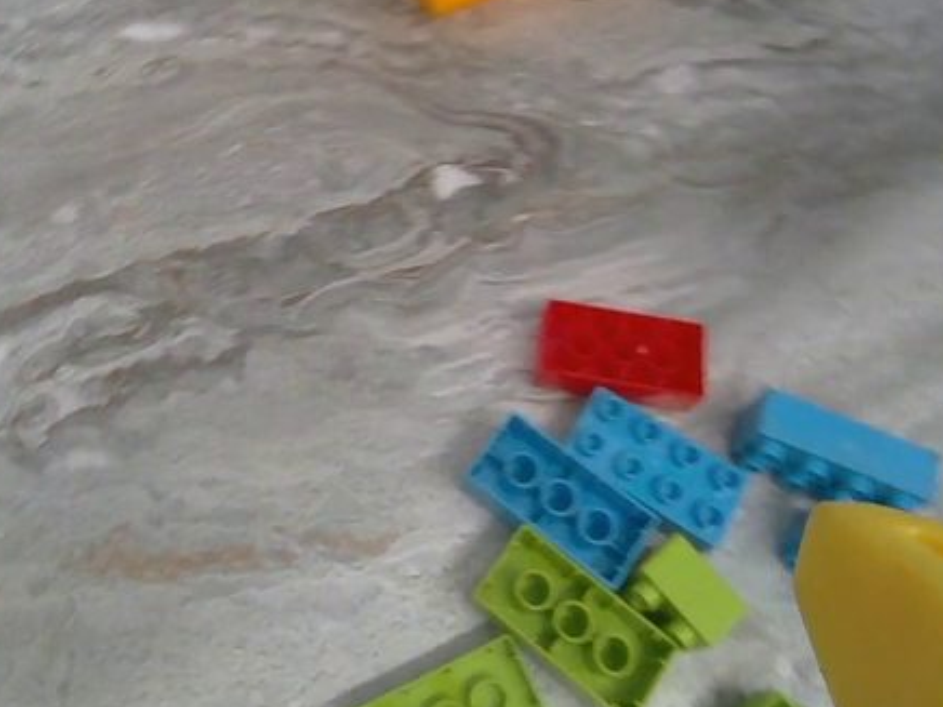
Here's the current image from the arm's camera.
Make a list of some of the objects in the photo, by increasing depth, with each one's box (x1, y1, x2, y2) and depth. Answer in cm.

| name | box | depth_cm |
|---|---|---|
| green toy brick | [623, 536, 746, 649] | 28.2 |
| blue toy brick | [733, 389, 941, 510] | 30.7 |
| blue toy brick | [569, 389, 748, 549] | 31.1 |
| blue toy brick | [467, 415, 655, 588] | 32.0 |
| red toy brick | [536, 301, 705, 411] | 33.6 |

